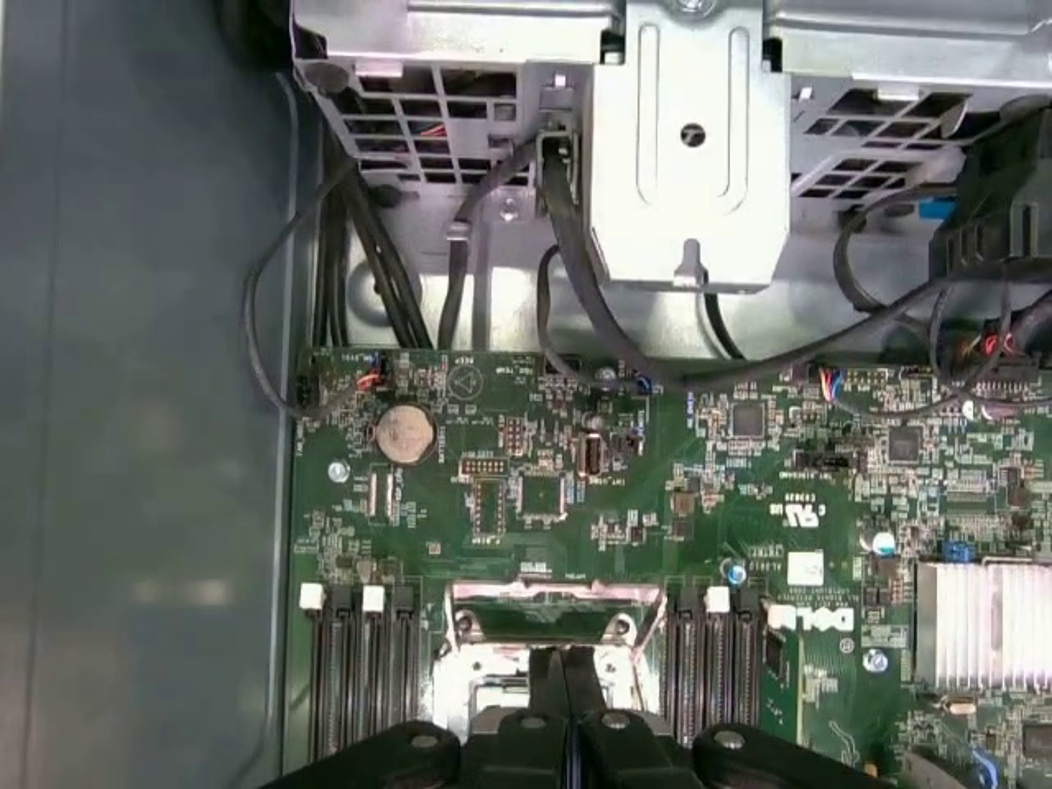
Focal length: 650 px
> The coin battery seen at [403, 433] and the metal drive cage seen at [689, 150]: distance?
(A) 0.086 m (B) 0.057 m (C) 0.038 m (D) 0.130 m
(D) 0.130 m
> To pick up the coin battery seen at [403, 433], how wide is it across?
(A) 0.064 m (B) 0.021 m (C) 0.113 m (D) 0.036 m
(B) 0.021 m
> I'd like the distance from the camera to the coin battery seen at [403, 433].
(A) 0.104 m (B) 0.228 m
(B) 0.228 m
> For this image, determine the depth of the metal drive cage seen at [689, 150].
(A) 0.156 m (B) 0.095 m
(A) 0.156 m
